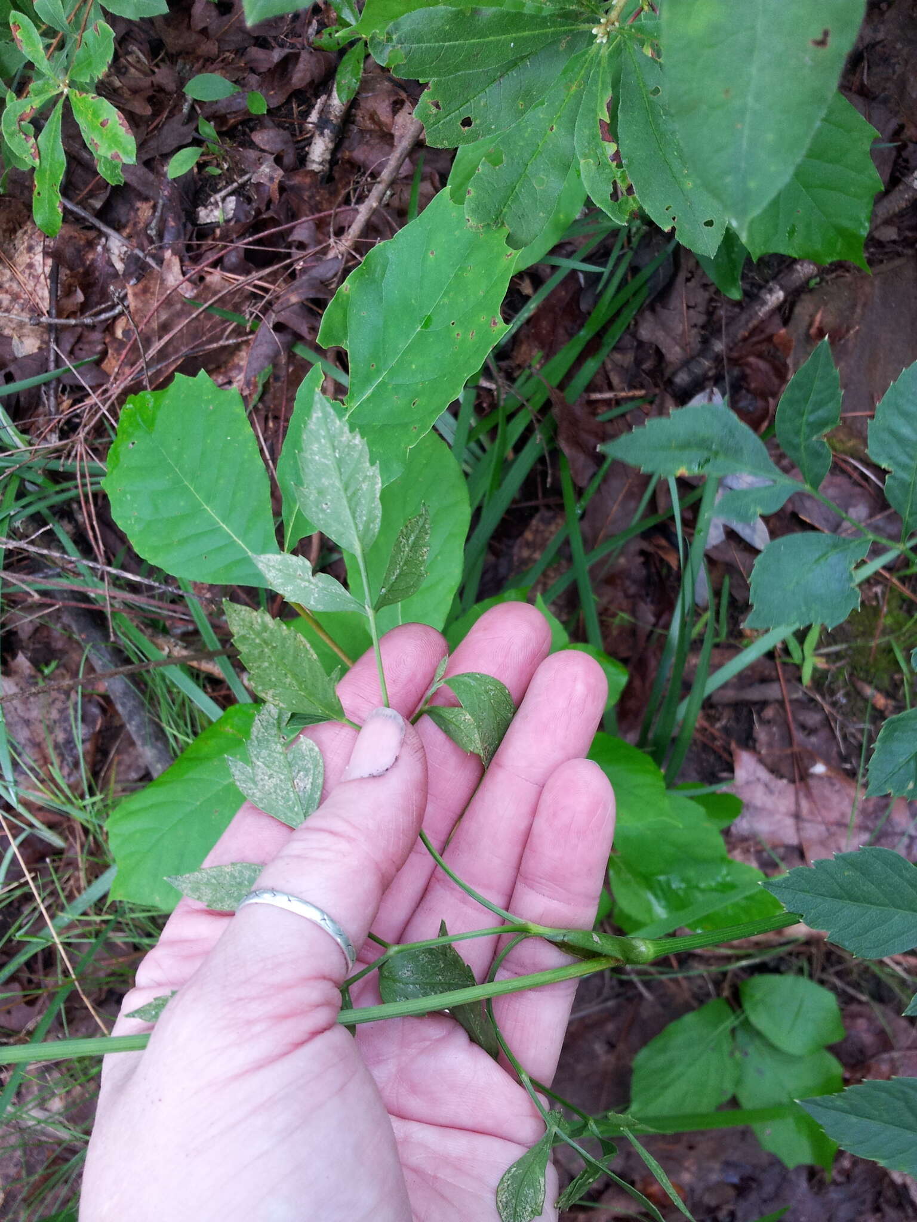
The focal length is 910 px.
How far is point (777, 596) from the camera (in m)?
0.188
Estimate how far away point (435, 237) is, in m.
0.231
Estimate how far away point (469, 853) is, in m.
0.262
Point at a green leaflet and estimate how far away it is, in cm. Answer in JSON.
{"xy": [417, 325], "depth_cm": 23.4}
